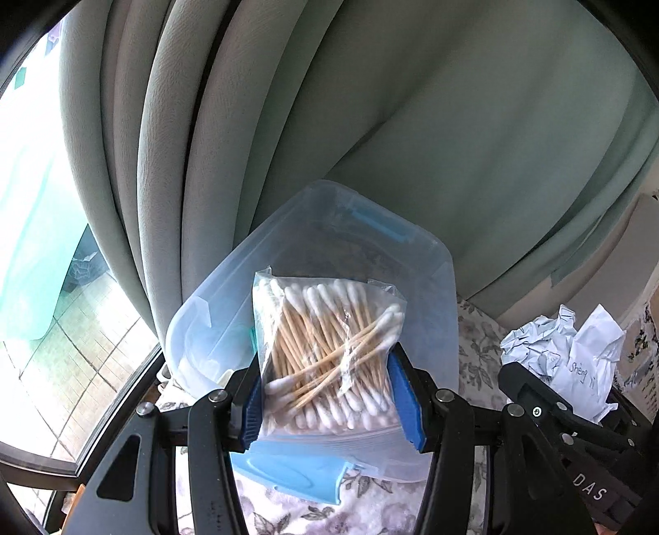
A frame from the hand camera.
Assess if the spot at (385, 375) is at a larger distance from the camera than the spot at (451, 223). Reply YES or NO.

NO.

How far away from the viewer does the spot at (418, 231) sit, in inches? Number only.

13.0

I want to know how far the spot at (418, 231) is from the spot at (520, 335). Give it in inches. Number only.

9.0

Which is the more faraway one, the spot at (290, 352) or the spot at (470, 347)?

spot at (470, 347)

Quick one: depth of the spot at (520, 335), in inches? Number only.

5.0

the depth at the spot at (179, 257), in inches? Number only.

8.2

